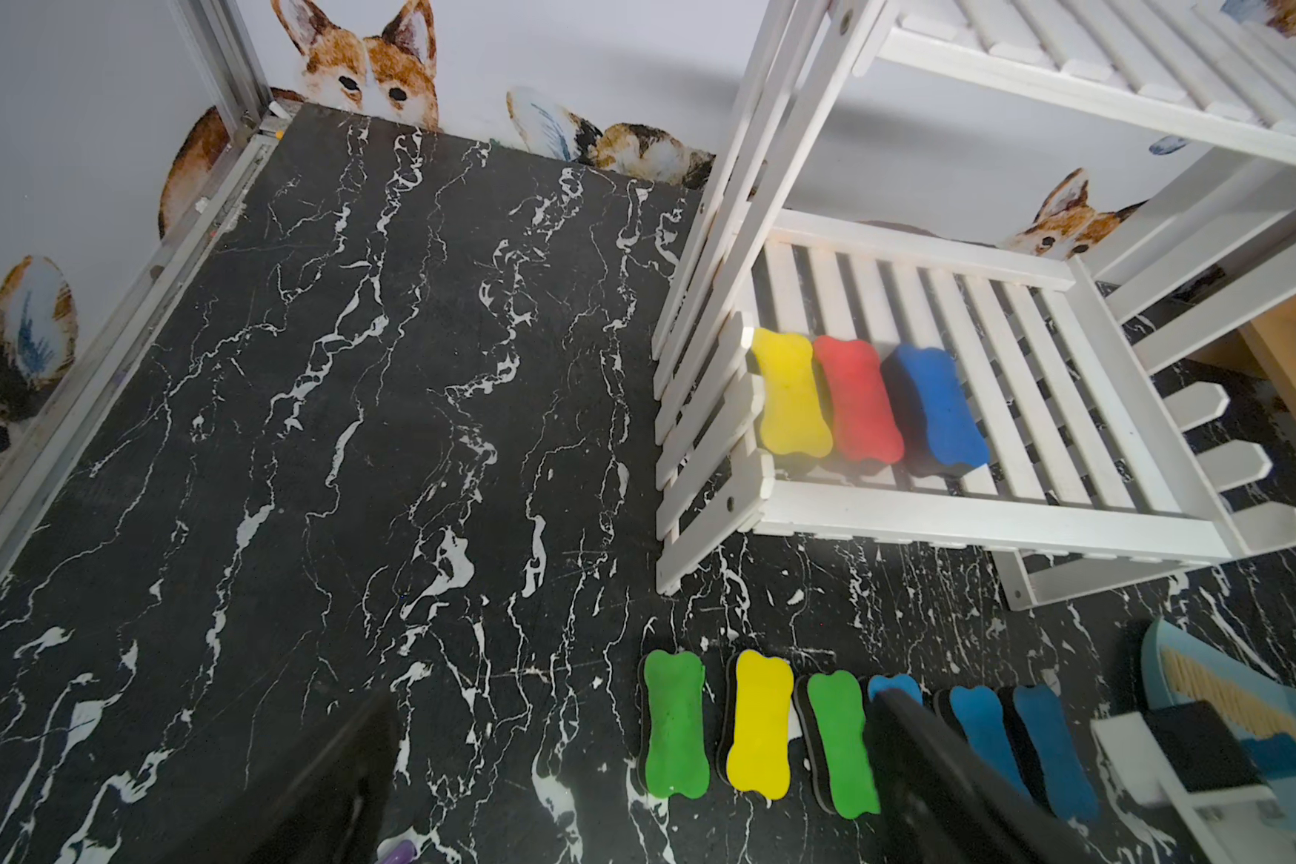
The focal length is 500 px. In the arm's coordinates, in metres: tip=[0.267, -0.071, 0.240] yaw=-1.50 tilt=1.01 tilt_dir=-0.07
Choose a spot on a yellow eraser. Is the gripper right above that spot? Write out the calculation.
Yellow eraser: pixel (791, 424)
Going straight down, the gripper lands at: (550, 736)
Gap right in the picture ~ 0.095 m
Gap up in the picture ~ 0.119 m
Picture right, in the arm's axes = (cos(yaw), sin(yaw)) = (cos(-1.50), sin(-1.50)) = (0.071, -0.997)
Picture up, in the arm's axes = (-sin(yaw), cos(yaw)) = (0.997, 0.071)
Move = gap right * picture right + gap up * picture up = 0.095 * (0.071, -0.997) + 0.119 * (0.997, 0.071) = (0.125, -0.086) m
Target = tip + move = (0.267, -0.071) + (0.125, -0.086) = (0.392, -0.157) m
Distance to move = sqrt(0.125**2 + (-0.086)**2) = 0.152 m
Lined up (within 0.02 m)? 0.152 >= 0.02, so no
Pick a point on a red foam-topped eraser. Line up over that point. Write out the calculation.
Red foam-topped eraser: pixel (865, 427)
Going straight down, the gripper lands at: (550, 736)
Gap right in the picture ~ 0.133 m
Gap up in the picture ~ 0.120 m
Picture right, in the arm's axes = (cos(yaw), sin(yaw)) = (cos(-1.50), sin(-1.50)) = (0.071, -0.997)
Picture up, in the arm's axes = (-sin(yaw), cos(yaw)) = (0.997, 0.071)
Move = gap right * picture right + gap up * picture up = 0.133 * (0.071, -0.997) + 0.120 * (0.997, 0.071) = (0.129, -0.124) m
Target = tip + move = (0.267, -0.071) + (0.129, -0.124) = (0.396, -0.195) m
Distance to move = sqrt(0.129**2 + (-0.124)**2) = 0.179 m
Lined up already (within 0.02 m)? 0.179 >= 0.02, so no
